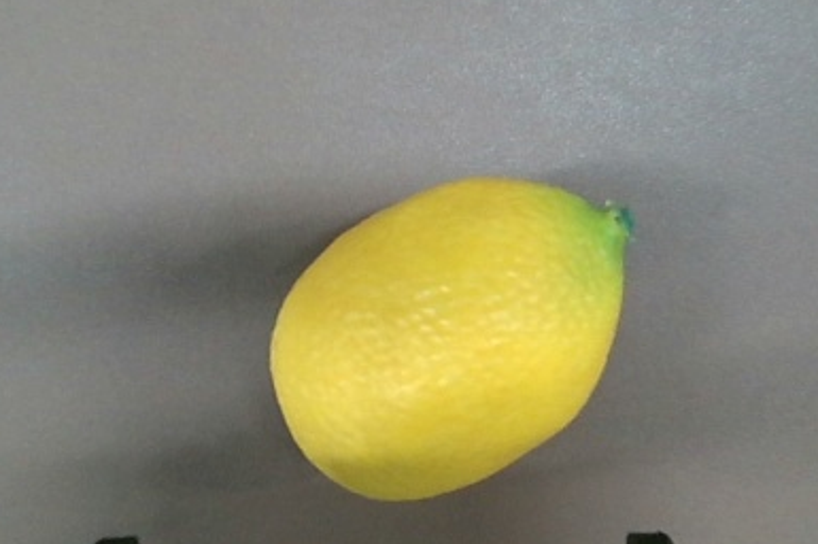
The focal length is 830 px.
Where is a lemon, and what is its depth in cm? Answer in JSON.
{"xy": [442, 341], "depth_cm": 15.7}
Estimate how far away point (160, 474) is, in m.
0.221
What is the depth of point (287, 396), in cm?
17.2
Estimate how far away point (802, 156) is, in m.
0.209
